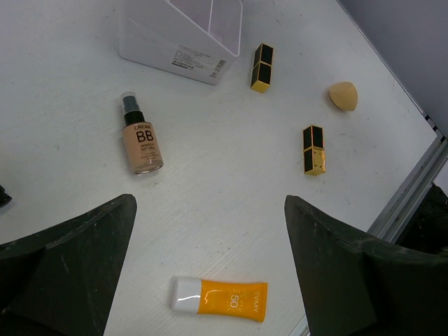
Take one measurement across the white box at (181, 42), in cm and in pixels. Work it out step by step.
Physical size ≈ 14.8 cm
Endpoints: (120, 42), (239, 42)
Size in the image = 239 - 120 = 119 px
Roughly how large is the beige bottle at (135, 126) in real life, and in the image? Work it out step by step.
Physical size ≈ 10.2 cm
Endpoints: (126, 92), (148, 171)
Size in the image = √((148 - 126)² + (171 - 92)²) = 82 px
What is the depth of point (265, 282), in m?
0.35
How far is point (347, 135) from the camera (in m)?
0.48
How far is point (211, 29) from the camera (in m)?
0.42
